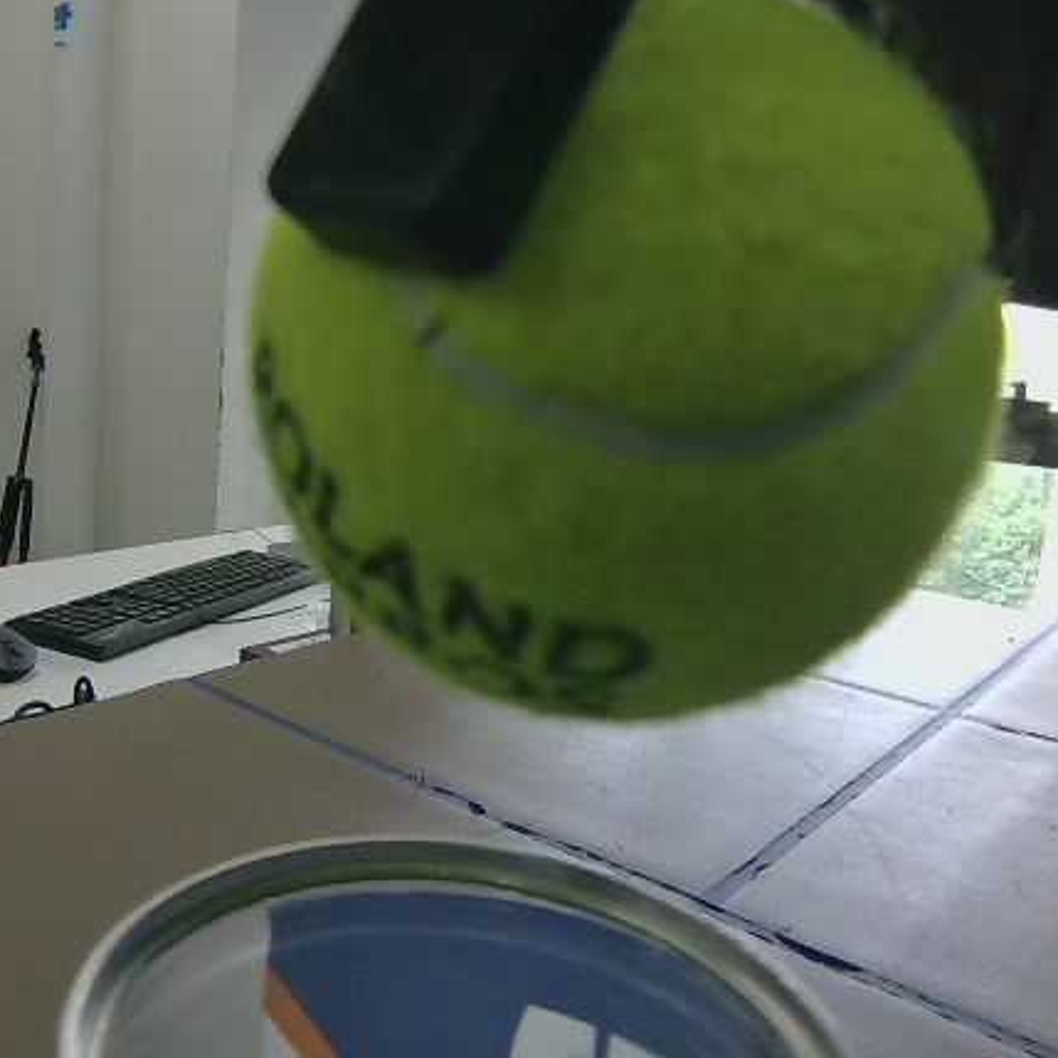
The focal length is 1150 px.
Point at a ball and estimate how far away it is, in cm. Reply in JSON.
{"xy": [625, 472], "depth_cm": 8.4}
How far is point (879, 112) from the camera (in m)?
0.087
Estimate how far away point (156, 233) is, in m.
2.488
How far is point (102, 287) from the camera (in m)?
2.606
